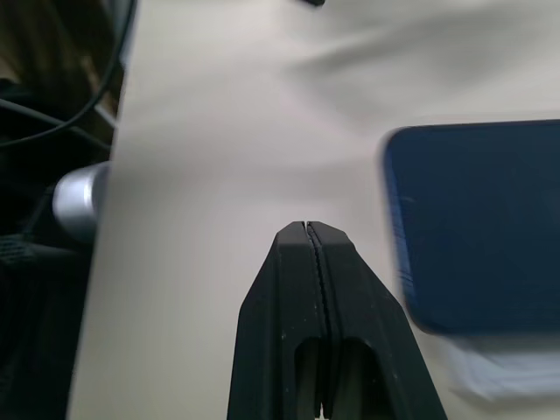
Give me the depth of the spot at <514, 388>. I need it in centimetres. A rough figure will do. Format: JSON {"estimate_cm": 11}
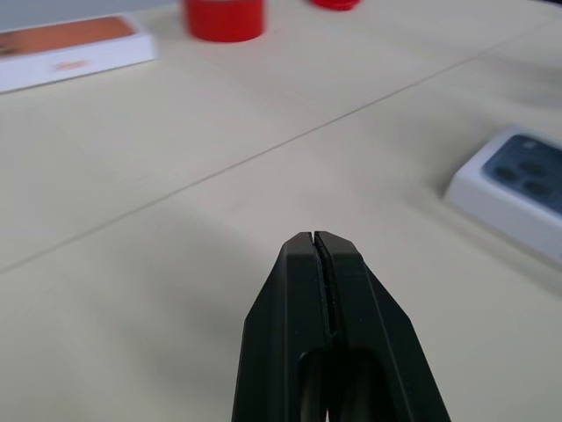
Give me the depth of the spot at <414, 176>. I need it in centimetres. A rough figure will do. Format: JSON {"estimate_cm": 26}
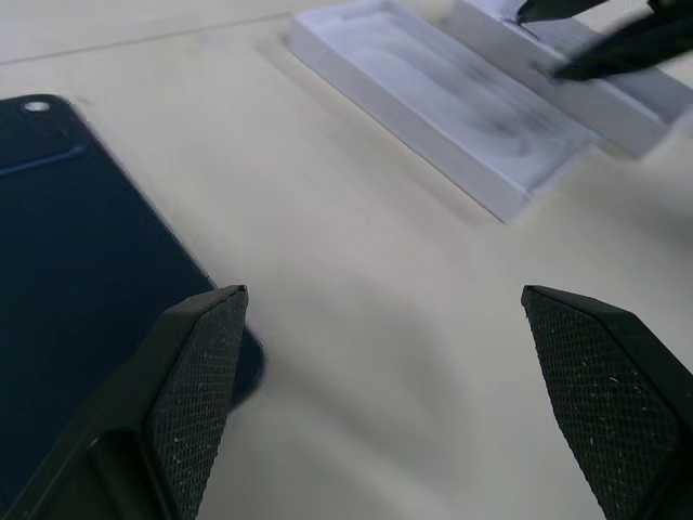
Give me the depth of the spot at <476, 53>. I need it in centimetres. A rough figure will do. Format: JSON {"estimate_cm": 30}
